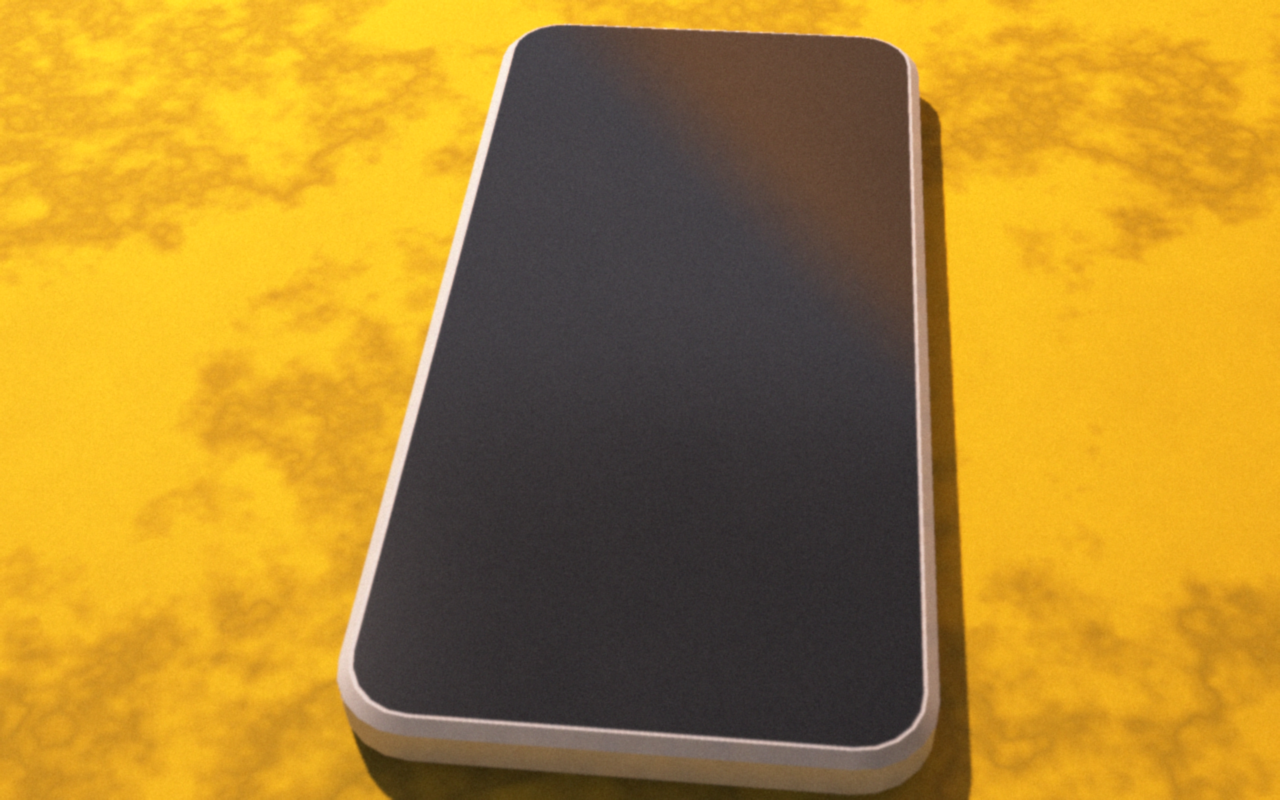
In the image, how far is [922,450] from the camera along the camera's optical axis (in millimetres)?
212

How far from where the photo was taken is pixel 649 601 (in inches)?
7.69

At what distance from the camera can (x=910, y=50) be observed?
0.289m

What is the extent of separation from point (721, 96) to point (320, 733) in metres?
0.125

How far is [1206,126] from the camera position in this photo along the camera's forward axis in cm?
27.3

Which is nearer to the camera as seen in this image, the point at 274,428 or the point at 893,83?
the point at 274,428

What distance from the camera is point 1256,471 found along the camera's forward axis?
219 mm

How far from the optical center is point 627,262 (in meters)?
0.238

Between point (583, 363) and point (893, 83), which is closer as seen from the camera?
point (583, 363)

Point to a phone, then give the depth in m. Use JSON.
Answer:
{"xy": [670, 428], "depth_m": 0.215}

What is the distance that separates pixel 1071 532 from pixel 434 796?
0.285 feet

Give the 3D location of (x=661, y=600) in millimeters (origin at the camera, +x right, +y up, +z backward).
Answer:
(3, -24, -196)

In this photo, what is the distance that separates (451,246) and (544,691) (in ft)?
0.294

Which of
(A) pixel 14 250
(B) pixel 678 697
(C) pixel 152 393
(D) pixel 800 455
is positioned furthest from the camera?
(A) pixel 14 250

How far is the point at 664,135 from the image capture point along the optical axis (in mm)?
259

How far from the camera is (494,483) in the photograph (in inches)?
8.22

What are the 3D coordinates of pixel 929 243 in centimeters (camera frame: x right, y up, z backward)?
(4.4, 2.4, -25.3)

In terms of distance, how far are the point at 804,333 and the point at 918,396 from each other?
0.061 feet
